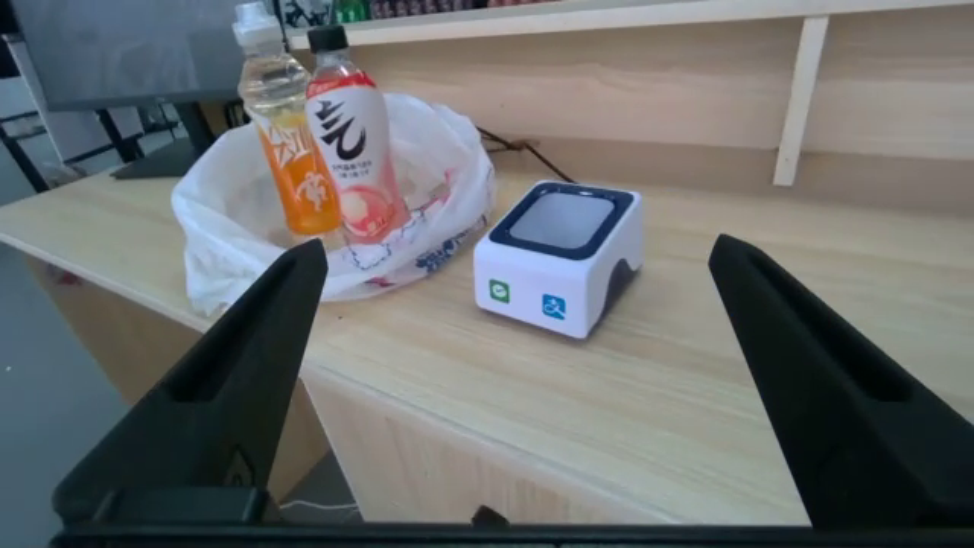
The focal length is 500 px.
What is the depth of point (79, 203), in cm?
75.9
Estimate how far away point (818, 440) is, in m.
0.080
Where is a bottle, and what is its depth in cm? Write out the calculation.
Location: (346, 104)
Endpoints: (315, 142), (388, 126)
Size in pixels = sqrt((388 - 315)**2 + (142 - 126)**2) = 75 px
Real size ~ 6.3 cm
Distance = focal length * real size / size in pixels = 500 * 6.3 / 75 = 42.0 cm
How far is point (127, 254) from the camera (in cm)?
58.3
